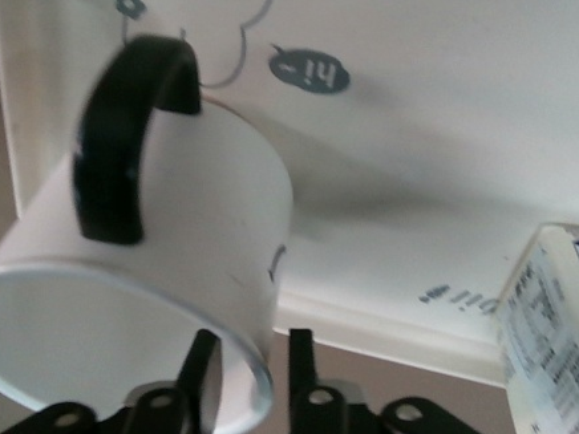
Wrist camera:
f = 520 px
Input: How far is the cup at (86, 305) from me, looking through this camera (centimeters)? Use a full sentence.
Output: From the look of it, the cup at (86, 305) is 19 cm from the camera.
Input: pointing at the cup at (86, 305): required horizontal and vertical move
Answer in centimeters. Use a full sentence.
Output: Relative to where the gripper currently aims, the cup at (86, 305) lies 6 cm to the left and 1 cm up.
